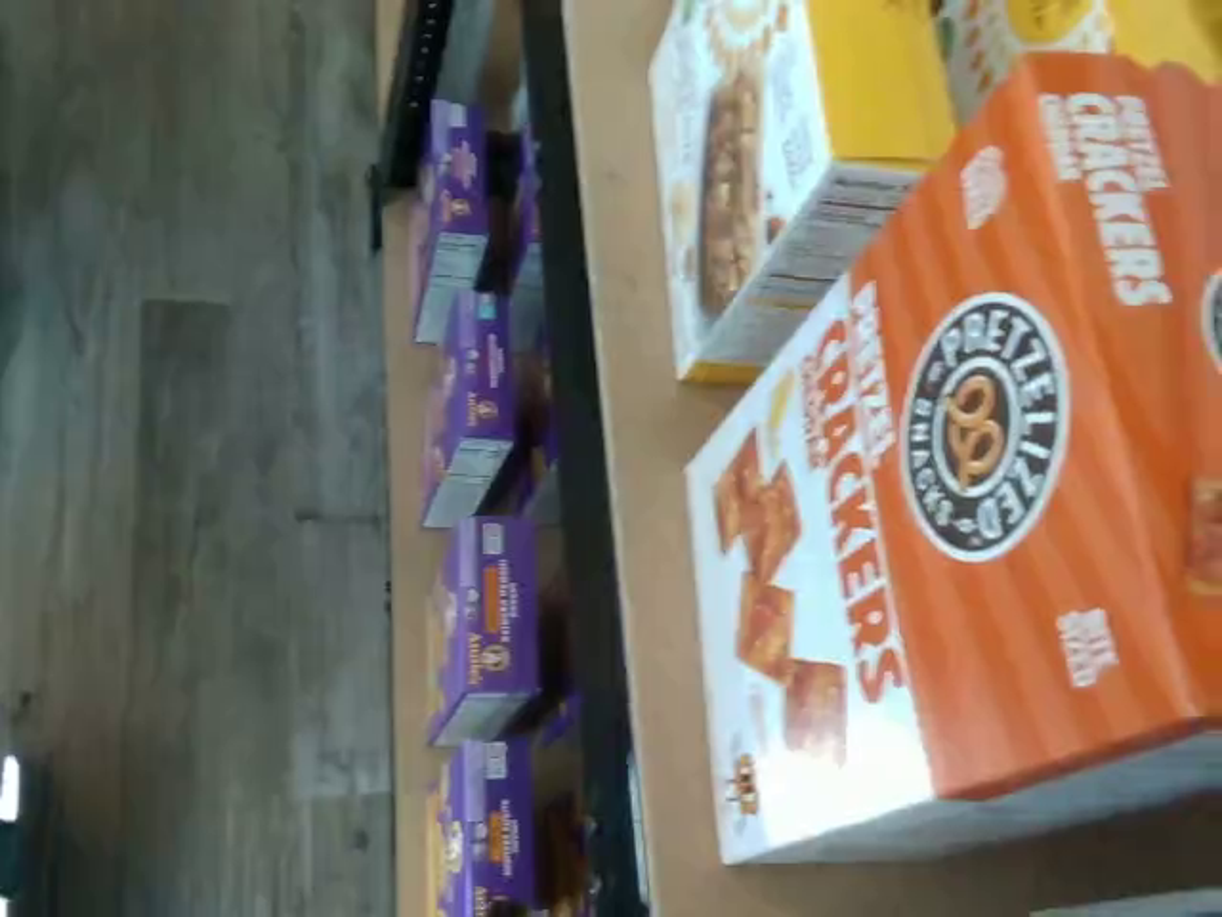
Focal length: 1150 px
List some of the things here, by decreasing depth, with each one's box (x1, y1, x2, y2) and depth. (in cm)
1. purple snack box: [512, 122, 544, 348], 105.8 cm
2. purple snack box: [414, 99, 489, 344], 98.4 cm
3. purple snack box: [422, 290, 516, 527], 91.1 cm
4. purple snack box: [428, 516, 540, 745], 85.4 cm
5. purple snack box: [428, 739, 535, 917], 78.3 cm
6. yellow snack bar box: [649, 0, 953, 384], 34.9 cm
7. orange cracker box: [685, 53, 1222, 864], 25.0 cm

